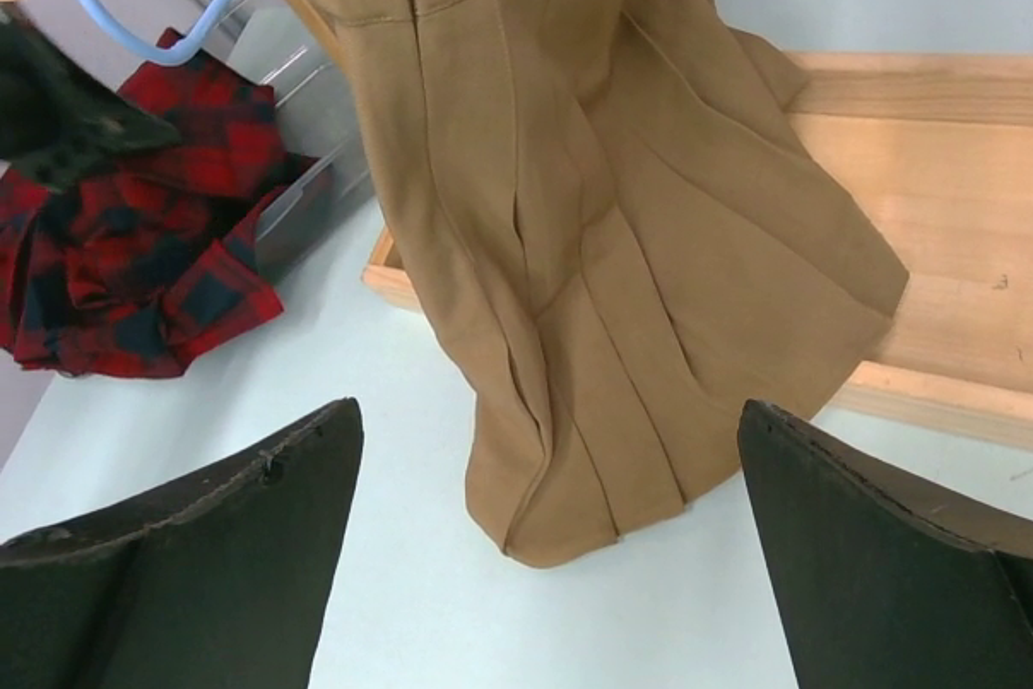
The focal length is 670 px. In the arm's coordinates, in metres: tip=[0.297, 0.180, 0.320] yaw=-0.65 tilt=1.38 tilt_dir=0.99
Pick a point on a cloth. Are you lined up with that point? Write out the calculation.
Cloth: pixel (637, 260)
Going straight down, the gripper lands at: (723, 572)
Error right in the picture ≈ -0.022 m
Error up in the picture ≈ 0.181 m
Picture right, in the arm's axes = (cos(yaw), sin(yaw)) = (cos(-0.65), sin(-0.65)) = (0.796, -0.605)
Picture up, in the arm's axes = (-sin(yaw), cos(yaw)) = (0.605, 0.796)
Move = error right × picture right + error up × picture up = -0.022 × (0.796, -0.605) + 0.181 × (0.605, 0.796) = (0.092, 0.157) m
Goal = tip + move = (0.297, 0.180) + (0.092, 0.157) = (0.389, 0.337) m
Length of the move = √(0.092² + 0.157²) = 0.182 m
Lined up (within 0.02 m)? 0.182 ≥ 0.02, so no
